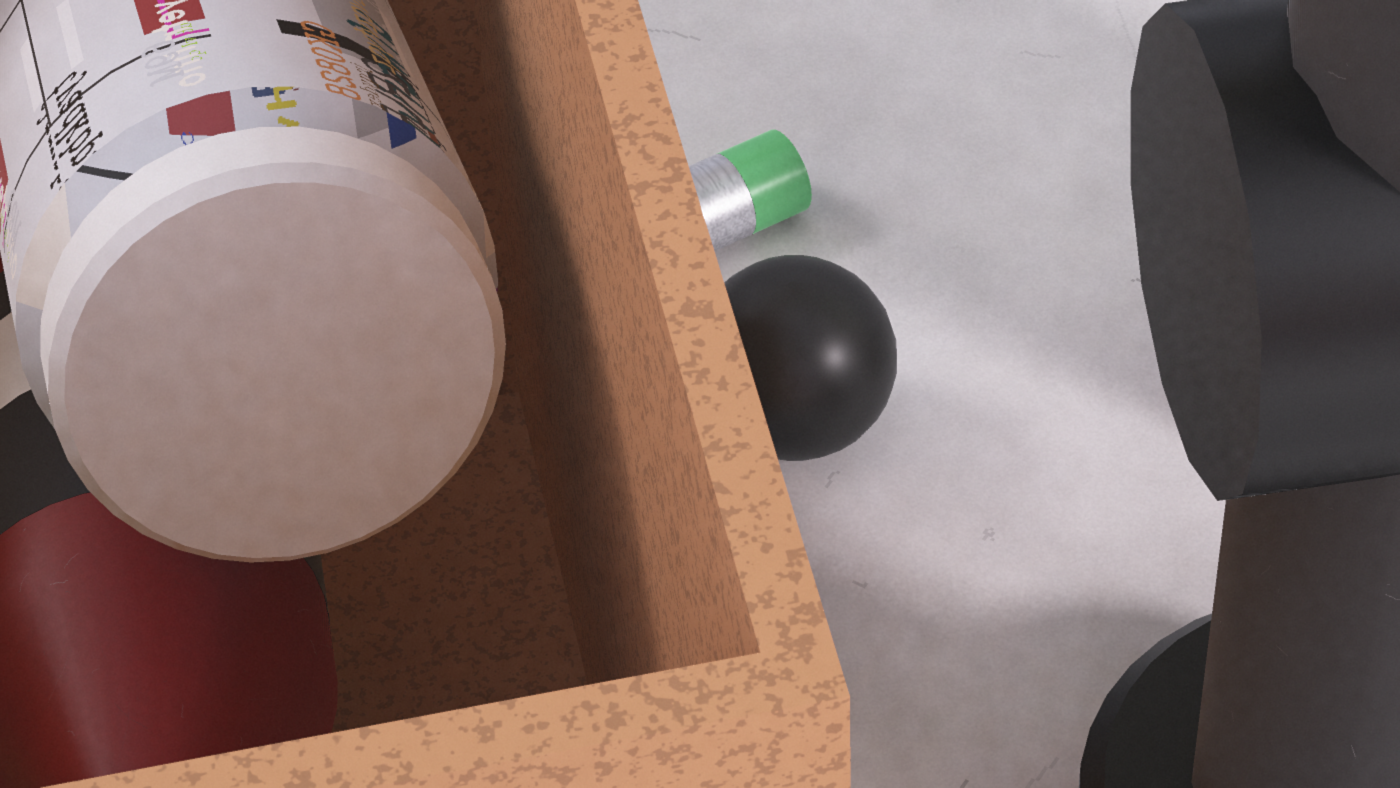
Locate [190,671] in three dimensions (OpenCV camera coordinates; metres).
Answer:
(-0.073, 0.040, 0.478)

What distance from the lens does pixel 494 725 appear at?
0.332 m

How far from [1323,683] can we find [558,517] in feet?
0.546

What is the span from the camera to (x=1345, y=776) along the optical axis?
50.6cm

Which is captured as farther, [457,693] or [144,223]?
[457,693]

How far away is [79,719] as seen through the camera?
47.4cm

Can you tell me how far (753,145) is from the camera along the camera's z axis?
0.685 meters

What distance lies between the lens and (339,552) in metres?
0.634

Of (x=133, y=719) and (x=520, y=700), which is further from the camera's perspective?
(x=133, y=719)

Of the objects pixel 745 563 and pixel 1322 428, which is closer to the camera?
pixel 745 563

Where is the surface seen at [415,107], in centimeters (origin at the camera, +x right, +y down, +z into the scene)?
(-4.1, -4.1, 47.5)

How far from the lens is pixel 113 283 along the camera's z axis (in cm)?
44.2

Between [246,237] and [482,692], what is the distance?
18.3cm

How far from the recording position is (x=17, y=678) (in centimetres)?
48.1

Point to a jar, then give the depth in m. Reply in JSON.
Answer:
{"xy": [243, 266], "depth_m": 0.446}

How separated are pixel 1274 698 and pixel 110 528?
177mm

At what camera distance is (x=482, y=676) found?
612 mm

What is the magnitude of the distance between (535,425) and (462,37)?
0.258ft
